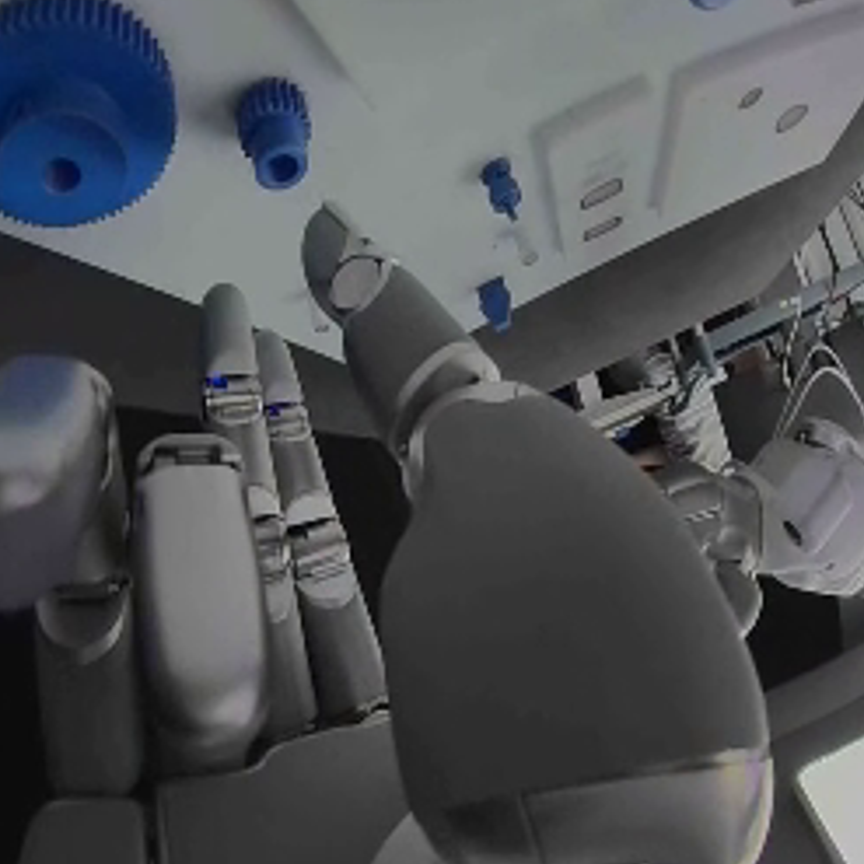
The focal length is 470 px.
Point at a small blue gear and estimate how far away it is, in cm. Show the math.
Pixel: (271, 131)
Edges: (262, 83), (288, 188)
Span in pixels = sqrt((288 - 262)**2 + (188 - 83)**2) = 108 px
Physical span ~ 2.6 cm
Depth = focal length * physical span / span in pixels = 470 * 2.6 / 108 = 11.3 cm
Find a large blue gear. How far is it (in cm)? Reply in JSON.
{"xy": [57, 110], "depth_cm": 7.6}
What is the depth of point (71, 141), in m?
0.085
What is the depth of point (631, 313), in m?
0.462
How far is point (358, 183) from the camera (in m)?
0.172
